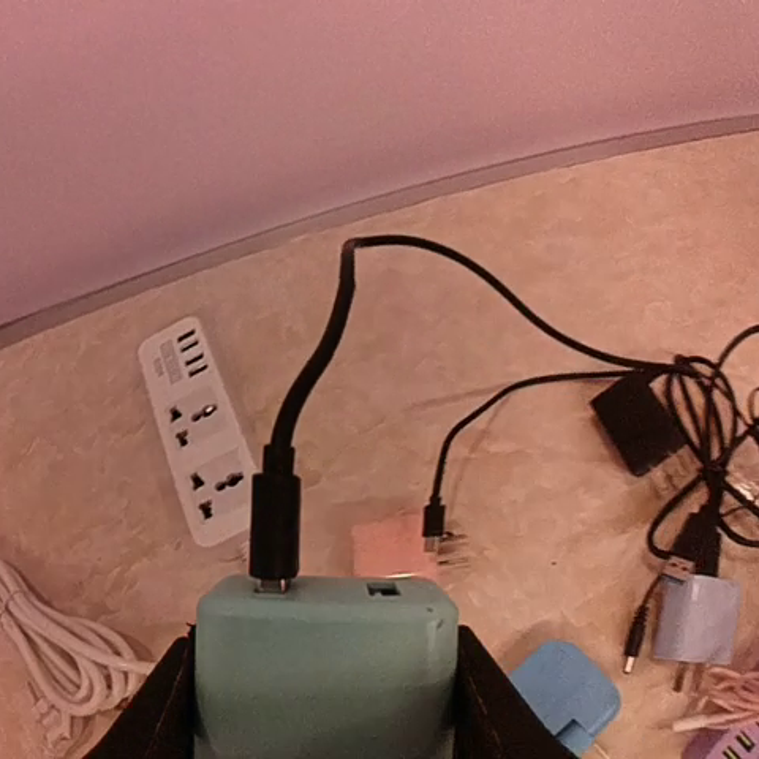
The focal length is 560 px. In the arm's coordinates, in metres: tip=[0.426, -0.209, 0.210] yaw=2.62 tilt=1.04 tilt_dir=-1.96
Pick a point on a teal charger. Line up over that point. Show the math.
Teal charger: at (326, 634)
Where the gripper would land: (318, 656)
Offset right in the image ~ 0.006 m
Offset up in the image ~ 0.001 m
Image right, in the arm's axes = (cos(yaw), sin(yaw)) = (cos(2.62), sin(2.62)) = (-0.867, 0.498)
Image up, in the arm's axes = (-sin(yaw), cos(yaw)) = (-0.498, -0.867)
Move = offset right * image right + offset up * image up = 0.006 * (-0.867, 0.498) + 0.001 * (-0.498, -0.867) = (-0.006, 0.002) m
Target = tip + move = (0.426, -0.209) + (-0.006, 0.002) = (0.420, -0.207) m
Length of the move = sqrt((-0.006)**2 + 0.002**2) = 0.006 m
Already lined up (within 0.02 m)? 0.006 < 0.02, so yes
